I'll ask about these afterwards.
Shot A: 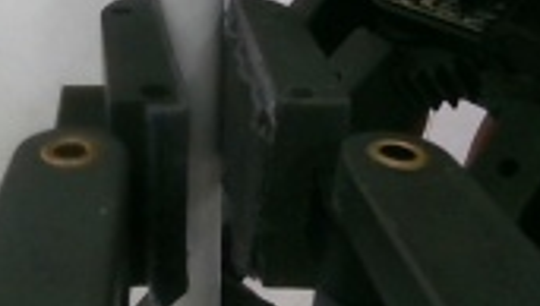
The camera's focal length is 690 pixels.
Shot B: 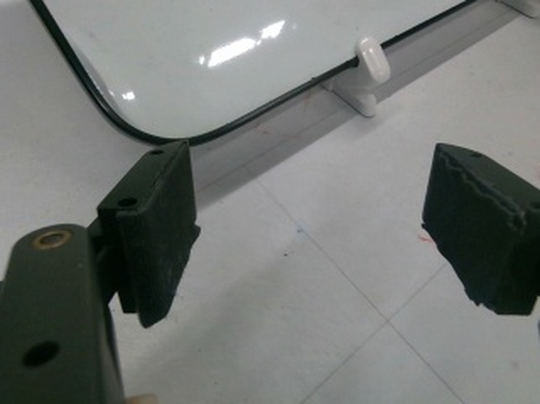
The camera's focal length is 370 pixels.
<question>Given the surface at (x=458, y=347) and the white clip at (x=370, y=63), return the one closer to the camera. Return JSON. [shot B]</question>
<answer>{"estimate": "surface at (x=458, y=347)"}</answer>
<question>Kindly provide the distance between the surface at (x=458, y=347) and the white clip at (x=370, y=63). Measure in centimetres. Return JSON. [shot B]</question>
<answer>{"estimate_cm": 12.6}</answer>
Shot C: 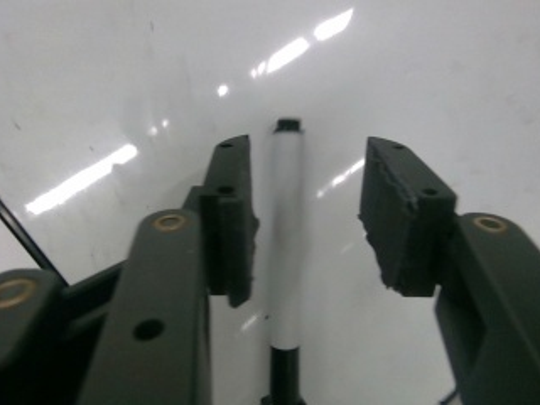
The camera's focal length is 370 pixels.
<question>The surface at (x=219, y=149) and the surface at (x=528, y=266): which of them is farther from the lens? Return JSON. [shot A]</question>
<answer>{"estimate": "surface at (x=219, y=149)"}</answer>
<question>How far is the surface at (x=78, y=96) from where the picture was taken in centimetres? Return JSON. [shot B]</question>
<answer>{"estimate_cm": 19.6}</answer>
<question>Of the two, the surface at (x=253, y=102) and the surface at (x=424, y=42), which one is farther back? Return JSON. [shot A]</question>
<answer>{"estimate": "surface at (x=424, y=42)"}</answer>
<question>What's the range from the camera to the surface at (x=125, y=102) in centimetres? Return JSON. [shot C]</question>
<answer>{"estimate_cm": 11.2}</answer>
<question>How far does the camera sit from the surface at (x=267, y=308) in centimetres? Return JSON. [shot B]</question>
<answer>{"estimate_cm": 13.7}</answer>
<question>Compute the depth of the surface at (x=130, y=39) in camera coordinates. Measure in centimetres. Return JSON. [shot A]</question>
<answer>{"estimate_cm": 9.2}</answer>
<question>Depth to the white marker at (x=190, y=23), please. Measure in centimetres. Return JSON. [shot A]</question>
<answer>{"estimate_cm": 10.0}</answer>
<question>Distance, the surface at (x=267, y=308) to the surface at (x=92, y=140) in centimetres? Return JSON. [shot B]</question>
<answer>{"estimate_cm": 11.8}</answer>
